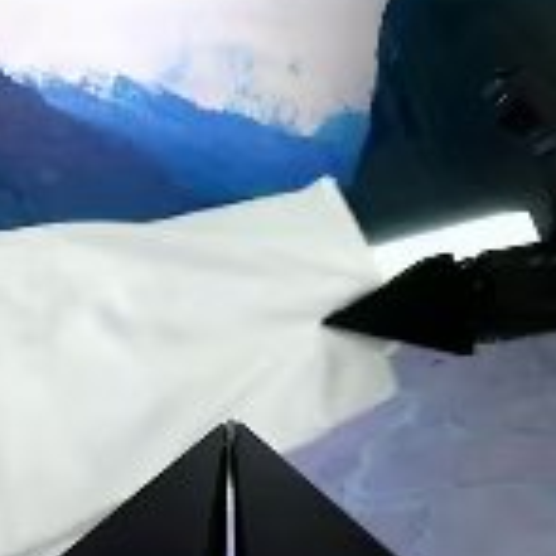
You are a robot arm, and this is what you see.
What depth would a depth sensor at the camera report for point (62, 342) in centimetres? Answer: Approximately 48.2 centimetres
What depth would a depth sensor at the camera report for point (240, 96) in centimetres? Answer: Approximately 65.2 centimetres
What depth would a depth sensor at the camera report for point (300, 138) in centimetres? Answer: Approximately 67.7 centimetres
